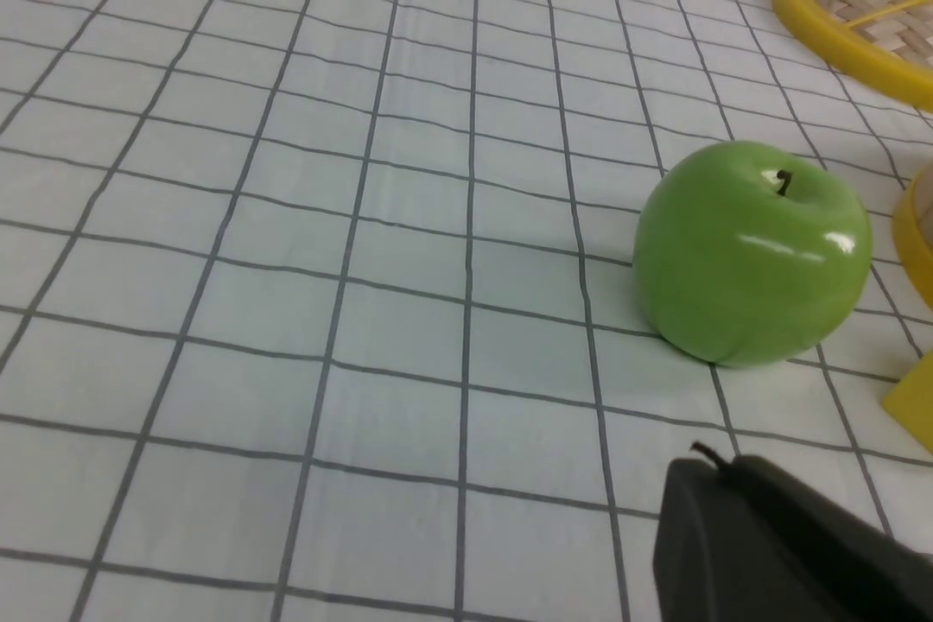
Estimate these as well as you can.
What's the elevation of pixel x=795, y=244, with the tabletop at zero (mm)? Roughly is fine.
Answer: around 61 millimeters
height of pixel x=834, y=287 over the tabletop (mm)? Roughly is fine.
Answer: around 51 millimeters
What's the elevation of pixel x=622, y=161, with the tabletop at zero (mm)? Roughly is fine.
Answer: around 0 millimeters
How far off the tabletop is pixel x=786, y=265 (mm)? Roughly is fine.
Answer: around 55 millimeters
